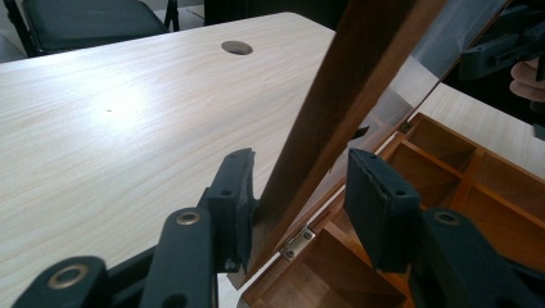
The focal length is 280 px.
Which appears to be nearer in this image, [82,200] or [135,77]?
[82,200]

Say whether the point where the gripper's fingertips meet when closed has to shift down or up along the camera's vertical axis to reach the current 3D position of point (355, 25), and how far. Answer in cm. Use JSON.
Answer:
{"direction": "up", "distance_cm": 3.1}

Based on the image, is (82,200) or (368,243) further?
(82,200)

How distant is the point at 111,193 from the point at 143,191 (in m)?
0.023

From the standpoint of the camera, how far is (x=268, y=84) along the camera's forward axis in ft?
1.237

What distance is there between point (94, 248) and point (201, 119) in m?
0.157

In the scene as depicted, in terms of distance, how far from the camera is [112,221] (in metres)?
0.200

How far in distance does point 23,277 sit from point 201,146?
154 millimetres

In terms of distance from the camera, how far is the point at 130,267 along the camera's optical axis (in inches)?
2.48

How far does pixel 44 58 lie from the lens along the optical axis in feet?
1.058

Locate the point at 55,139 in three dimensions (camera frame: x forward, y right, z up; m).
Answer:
(0.243, -0.190, 0.013)

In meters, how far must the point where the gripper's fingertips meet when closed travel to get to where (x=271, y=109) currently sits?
0.232

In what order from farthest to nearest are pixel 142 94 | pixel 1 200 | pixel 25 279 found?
pixel 142 94 → pixel 1 200 → pixel 25 279

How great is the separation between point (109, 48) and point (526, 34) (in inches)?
17.47

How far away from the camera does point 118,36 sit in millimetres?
847

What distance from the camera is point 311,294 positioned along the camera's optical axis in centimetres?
19.0

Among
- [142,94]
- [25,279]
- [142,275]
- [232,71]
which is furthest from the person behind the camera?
[232,71]

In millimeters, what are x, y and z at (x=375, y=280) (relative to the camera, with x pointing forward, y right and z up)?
(161, 60, -73)

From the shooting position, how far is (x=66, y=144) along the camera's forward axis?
0.241m

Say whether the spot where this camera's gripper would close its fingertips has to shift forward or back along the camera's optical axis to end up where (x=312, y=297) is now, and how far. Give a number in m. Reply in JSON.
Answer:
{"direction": "forward", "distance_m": 0.076}

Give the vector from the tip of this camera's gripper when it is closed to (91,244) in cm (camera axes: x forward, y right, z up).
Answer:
(7.3, -13.1, -5.3)

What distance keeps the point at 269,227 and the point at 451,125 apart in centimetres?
41.1

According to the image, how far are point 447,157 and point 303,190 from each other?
0.882 feet

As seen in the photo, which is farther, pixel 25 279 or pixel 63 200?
pixel 63 200

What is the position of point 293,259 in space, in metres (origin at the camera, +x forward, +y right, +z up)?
(0.152, 0.011, -0.058)

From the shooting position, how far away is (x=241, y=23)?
514 millimetres

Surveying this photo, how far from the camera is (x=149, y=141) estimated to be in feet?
0.858
